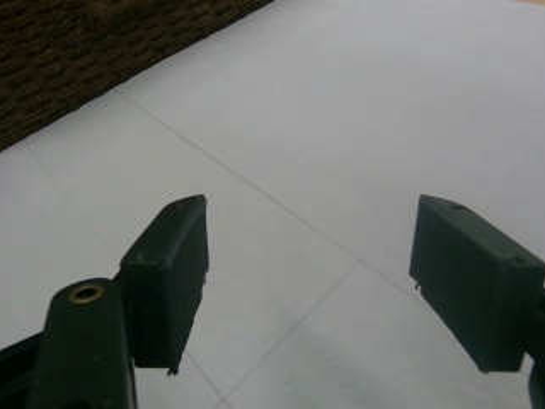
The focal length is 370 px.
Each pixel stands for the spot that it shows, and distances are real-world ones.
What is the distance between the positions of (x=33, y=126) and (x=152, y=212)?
6.84 inches

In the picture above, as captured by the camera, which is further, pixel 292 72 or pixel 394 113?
pixel 292 72

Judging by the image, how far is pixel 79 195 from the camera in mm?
265

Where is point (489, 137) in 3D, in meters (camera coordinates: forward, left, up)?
(0.228, -0.135, 0.042)

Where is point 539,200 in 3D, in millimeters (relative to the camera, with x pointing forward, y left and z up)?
(193, -141, 2)

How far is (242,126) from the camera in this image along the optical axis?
28.1 centimetres

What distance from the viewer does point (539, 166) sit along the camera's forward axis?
0.207 metres

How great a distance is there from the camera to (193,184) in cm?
25.0

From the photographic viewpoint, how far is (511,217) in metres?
0.190

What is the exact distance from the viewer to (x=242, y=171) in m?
0.250

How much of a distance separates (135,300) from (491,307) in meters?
0.069

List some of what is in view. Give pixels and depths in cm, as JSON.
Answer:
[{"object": "basket", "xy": [45, 51], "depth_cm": 30.5}]

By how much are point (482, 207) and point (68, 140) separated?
12.30 inches

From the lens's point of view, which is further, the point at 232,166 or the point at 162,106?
the point at 162,106

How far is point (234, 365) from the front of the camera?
0.168 meters

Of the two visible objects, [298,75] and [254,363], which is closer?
[254,363]

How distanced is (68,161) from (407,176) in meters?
0.254

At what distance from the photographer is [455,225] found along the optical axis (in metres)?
0.082
